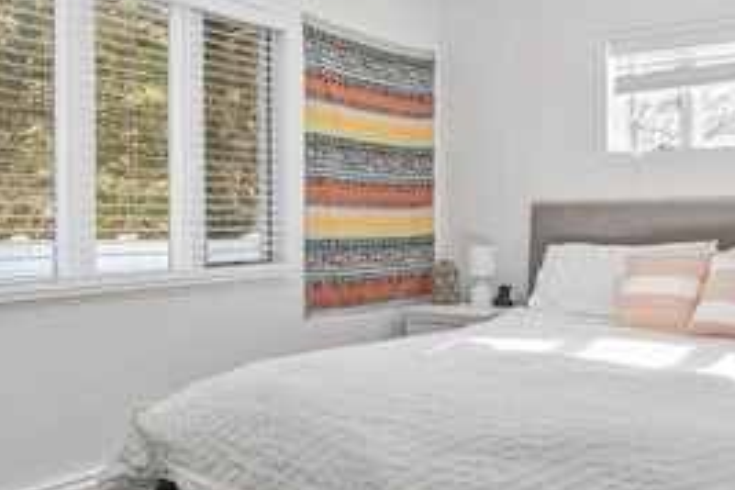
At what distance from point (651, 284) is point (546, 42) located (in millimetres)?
1675

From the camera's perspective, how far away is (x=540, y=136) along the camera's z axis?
410 cm

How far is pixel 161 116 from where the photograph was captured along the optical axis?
3.41 m

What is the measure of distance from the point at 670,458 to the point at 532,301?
7.48 feet

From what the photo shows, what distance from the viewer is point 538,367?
2171 mm

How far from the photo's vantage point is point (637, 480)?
1375 mm

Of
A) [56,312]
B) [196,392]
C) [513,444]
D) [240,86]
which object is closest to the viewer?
[513,444]

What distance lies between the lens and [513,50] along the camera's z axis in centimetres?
422

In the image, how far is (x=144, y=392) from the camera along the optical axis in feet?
11.0

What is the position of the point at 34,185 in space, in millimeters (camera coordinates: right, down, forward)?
(-1099, -209, 3065)

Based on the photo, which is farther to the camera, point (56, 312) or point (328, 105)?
point (328, 105)

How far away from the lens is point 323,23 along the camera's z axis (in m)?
3.92

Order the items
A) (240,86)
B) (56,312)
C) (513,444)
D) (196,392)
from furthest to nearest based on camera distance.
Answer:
(240,86) > (56,312) > (196,392) > (513,444)

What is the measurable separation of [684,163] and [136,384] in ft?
8.48

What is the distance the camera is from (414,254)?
4.41 meters

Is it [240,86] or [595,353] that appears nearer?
[595,353]

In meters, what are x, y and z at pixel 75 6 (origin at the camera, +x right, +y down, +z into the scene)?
(-1.00, -0.87, 3.15)

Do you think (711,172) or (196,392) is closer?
(196,392)

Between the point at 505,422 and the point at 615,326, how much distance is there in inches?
59.6

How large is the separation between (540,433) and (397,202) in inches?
110

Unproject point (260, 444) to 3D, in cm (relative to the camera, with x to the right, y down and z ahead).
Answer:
(-24, 49, 202)

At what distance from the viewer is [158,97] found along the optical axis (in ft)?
11.2

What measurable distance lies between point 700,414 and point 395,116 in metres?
2.96
